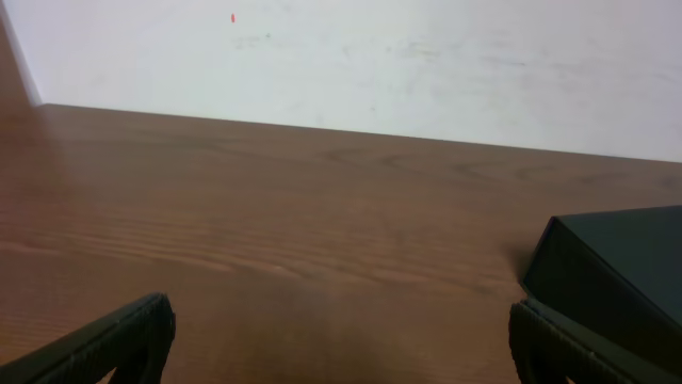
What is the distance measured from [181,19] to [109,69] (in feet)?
0.548

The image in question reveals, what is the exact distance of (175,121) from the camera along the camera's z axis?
0.603 m

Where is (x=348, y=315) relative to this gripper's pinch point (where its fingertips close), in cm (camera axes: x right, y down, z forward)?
(0.5, 6.9, 19.5)

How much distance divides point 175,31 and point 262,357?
52.2 centimetres

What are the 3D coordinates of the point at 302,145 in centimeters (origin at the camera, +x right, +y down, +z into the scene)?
(-6.7, -7.5, 55.5)

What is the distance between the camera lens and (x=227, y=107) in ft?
1.991

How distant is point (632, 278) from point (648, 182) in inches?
16.45

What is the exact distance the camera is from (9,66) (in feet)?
1.856

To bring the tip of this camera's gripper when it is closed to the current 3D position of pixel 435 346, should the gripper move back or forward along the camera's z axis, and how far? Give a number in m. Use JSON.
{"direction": "forward", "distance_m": 0.176}

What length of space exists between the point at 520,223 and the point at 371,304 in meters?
0.232

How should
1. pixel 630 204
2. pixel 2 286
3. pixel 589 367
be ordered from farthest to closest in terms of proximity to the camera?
pixel 630 204 → pixel 2 286 → pixel 589 367

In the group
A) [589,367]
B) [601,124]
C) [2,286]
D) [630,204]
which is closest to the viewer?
[589,367]

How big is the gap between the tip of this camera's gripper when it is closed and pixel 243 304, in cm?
22.2

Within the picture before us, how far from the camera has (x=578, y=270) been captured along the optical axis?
0.266 metres

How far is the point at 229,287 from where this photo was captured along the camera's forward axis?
306 millimetres

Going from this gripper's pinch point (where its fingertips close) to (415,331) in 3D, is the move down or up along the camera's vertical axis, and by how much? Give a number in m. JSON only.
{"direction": "down", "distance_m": 0.079}

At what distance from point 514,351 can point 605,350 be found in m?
0.032

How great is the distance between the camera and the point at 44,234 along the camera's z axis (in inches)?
13.52

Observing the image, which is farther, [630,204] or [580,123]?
[580,123]

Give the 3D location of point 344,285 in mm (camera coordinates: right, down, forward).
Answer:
(1, 85, 318)

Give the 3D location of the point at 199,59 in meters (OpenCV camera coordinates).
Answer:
(-0.237, -0.220, 0.567)

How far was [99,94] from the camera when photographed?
610 millimetres

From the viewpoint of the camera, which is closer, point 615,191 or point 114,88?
point 615,191

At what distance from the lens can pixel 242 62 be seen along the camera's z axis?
0.565 m

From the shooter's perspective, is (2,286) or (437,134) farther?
(437,134)

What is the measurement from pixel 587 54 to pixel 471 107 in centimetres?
18.1

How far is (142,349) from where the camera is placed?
0.082 meters
